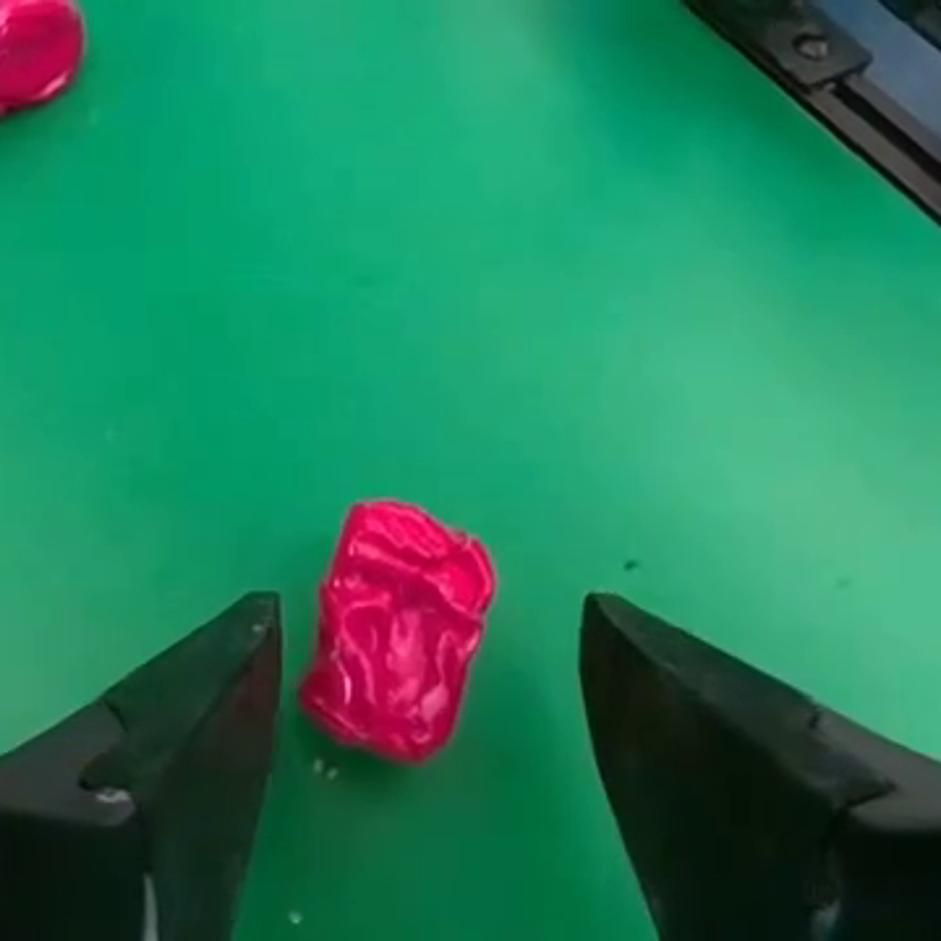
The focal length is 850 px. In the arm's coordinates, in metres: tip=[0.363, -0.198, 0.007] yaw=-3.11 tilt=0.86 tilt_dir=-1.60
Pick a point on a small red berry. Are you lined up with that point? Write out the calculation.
Small red berry: at (398, 628)
Spot straight below the gripper: (441, 626)
Offset right in the picture: about -0.006 m
Offset up in the picture: about -0.002 m
Picture right, in the arm's axes = (cos(yaw), sin(yaw)) = (cos(-3.11), sin(-3.11)) = (-1.000, -0.032)
Picture up, in the arm's axes = (-sin(yaw), cos(yaw)) = (0.032, -1.000)
Move = offset right * picture right + offset up * picture up = -0.006 * (-1.000, -0.032) + (-0.002) * (0.032, -1.000) = (0.006, 0.002) m
Target = tip + move = (0.363, -0.198) + (0.006, 0.002) = (0.369, -0.196) m
Distance to move = sqrt(0.006^2 + 0.002^2) = 0.006 m
Lined up (within 0.02 m)? 0.006 < 0.02, so yes
